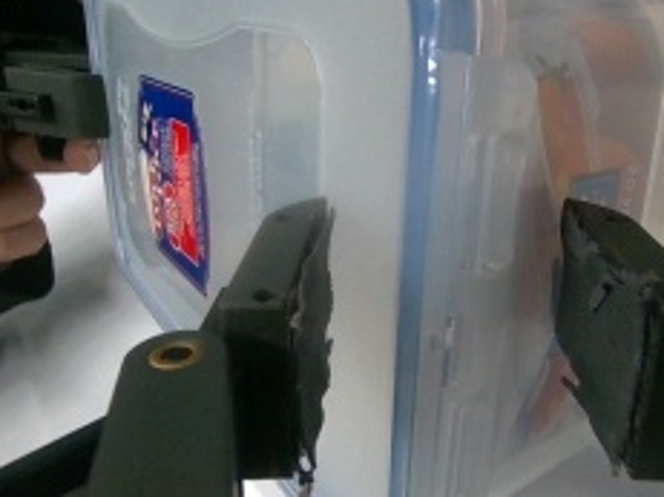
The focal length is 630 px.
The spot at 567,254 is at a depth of 3.7 inches.
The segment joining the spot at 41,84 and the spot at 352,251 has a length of 7.1 inches.
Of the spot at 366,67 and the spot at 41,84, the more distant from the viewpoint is the spot at 41,84.
